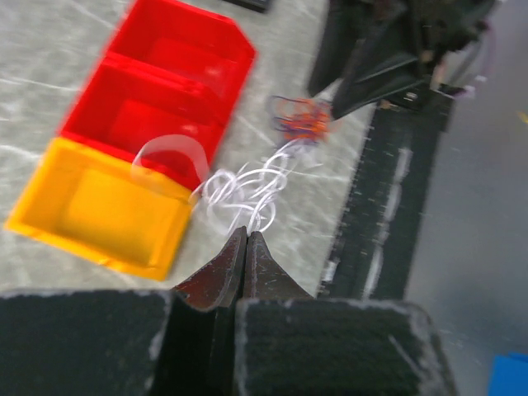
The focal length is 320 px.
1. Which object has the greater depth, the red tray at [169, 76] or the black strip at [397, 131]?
The black strip is the farther one.
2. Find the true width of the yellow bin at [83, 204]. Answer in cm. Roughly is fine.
That'd be about 12 cm.
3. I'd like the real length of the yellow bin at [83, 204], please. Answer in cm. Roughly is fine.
Roughly 19 cm.
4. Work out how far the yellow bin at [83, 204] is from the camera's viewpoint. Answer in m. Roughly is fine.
It's about 0.44 m away.
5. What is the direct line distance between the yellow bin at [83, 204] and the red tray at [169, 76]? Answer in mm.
211 mm
